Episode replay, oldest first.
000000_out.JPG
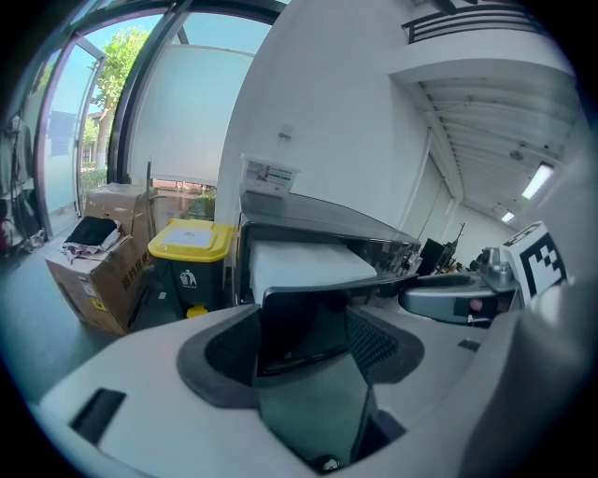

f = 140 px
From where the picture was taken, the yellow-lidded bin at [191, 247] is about 49.8 centimeters away.
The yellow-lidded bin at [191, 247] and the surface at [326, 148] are 108.6 centimeters apart.
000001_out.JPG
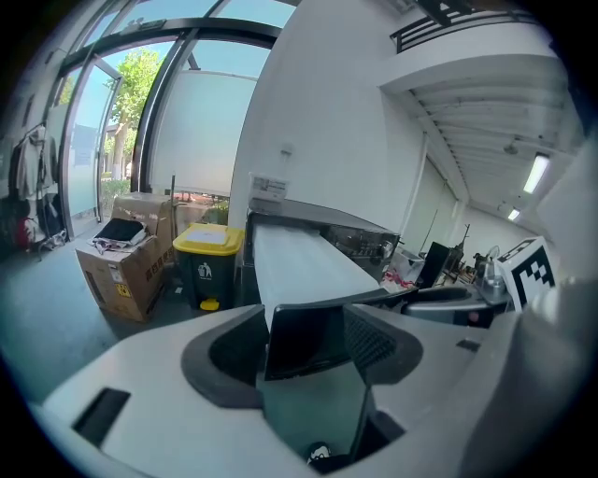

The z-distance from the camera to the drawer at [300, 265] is 15.7 centimeters.
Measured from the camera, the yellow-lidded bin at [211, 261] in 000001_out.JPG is 68.2 centimeters away.
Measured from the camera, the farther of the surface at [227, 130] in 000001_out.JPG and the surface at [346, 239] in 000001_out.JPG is the surface at [227, 130] in 000001_out.JPG.
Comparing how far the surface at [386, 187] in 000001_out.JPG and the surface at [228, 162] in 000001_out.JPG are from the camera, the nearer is the surface at [228, 162] in 000001_out.JPG.
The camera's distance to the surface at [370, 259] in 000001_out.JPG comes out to 47.0 centimeters.
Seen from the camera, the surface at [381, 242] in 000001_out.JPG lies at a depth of 47.0 centimeters.
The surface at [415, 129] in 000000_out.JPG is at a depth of 125.3 centimeters.
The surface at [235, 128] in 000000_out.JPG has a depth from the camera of 67.3 centimeters.
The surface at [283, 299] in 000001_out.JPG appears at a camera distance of 12.2 centimeters.
